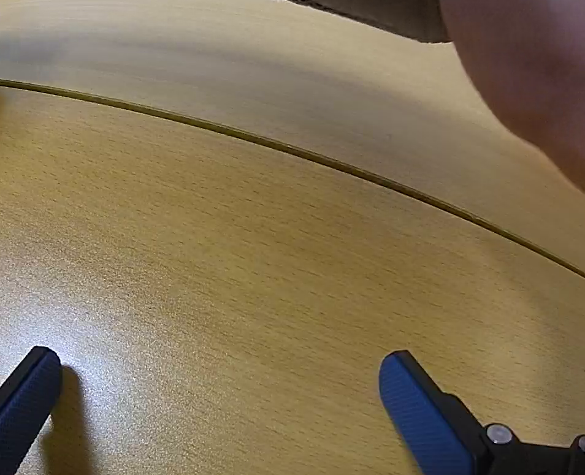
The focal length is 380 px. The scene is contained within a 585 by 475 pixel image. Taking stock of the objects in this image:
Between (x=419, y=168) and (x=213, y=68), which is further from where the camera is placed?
(x=213, y=68)

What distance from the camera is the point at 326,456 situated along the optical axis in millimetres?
100

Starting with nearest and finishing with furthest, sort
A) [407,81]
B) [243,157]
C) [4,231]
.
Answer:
[4,231]
[243,157]
[407,81]

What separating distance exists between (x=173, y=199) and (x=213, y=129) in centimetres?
4.9

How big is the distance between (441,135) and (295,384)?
6.30 inches

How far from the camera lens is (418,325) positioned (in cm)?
13.0

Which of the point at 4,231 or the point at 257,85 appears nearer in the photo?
the point at 4,231

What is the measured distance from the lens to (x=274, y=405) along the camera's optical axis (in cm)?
10.7

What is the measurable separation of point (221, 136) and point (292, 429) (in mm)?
129

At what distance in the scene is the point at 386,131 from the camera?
0.625 feet

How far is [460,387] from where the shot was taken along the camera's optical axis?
0.12m

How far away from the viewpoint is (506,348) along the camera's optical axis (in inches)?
5.10

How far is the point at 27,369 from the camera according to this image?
7.8 centimetres

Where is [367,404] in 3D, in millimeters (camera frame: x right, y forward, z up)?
(26, 111, -52)

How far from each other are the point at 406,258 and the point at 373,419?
6.4 centimetres

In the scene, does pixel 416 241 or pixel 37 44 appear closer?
pixel 416 241

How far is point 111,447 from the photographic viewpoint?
0.09 meters

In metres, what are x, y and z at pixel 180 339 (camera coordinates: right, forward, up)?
(-0.035, 0.113, -0.033)

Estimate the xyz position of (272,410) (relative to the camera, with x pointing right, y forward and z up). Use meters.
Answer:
(-0.004, 0.105, -0.052)

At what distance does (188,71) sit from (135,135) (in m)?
0.06

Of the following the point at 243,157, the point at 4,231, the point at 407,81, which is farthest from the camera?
the point at 407,81

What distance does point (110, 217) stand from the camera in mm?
134

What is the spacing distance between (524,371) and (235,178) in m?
0.15
